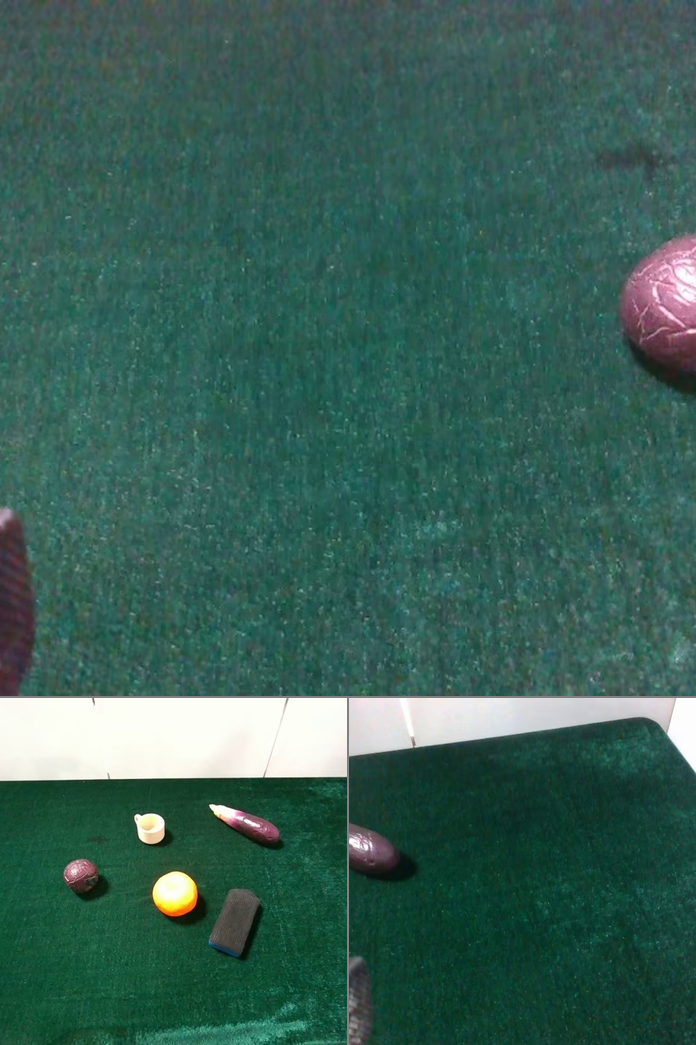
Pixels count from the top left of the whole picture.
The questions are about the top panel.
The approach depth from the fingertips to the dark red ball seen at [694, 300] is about 25.4 cm.
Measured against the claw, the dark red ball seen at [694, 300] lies right.
